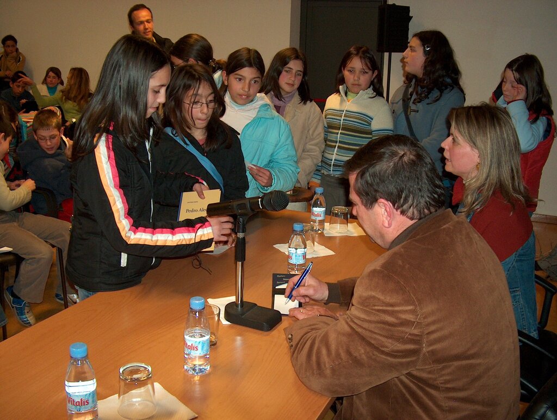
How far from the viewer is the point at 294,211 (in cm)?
316

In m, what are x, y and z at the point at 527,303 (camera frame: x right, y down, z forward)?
(1.09, 0.41, 2.27)

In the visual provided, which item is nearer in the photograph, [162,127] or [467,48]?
[162,127]

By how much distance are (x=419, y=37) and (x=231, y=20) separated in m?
4.50

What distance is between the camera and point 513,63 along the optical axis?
3.45m

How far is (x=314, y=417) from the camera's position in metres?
1.29

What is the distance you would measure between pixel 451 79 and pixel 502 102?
0.49 m

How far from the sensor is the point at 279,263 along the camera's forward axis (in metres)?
2.30

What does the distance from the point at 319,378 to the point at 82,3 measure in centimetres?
840

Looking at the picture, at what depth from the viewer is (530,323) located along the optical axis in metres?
2.24

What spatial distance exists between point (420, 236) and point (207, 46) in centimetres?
265

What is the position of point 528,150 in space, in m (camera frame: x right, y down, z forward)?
(1.62, -0.38, 3.37)

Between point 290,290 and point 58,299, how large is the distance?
261 centimetres

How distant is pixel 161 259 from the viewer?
2.27m

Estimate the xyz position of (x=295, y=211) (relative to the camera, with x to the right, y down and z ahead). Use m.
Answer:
(0.10, 0.01, 3.17)

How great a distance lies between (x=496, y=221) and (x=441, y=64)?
163 cm

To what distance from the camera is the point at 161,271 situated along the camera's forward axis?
2145 mm

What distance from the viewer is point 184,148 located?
248cm

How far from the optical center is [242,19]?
737 cm

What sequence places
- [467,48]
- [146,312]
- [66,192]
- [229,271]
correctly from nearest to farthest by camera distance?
[146,312], [229,271], [66,192], [467,48]

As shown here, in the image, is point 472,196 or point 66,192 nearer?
point 472,196

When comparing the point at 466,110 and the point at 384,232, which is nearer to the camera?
the point at 384,232

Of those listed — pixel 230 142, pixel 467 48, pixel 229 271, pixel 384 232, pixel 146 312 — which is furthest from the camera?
pixel 467 48
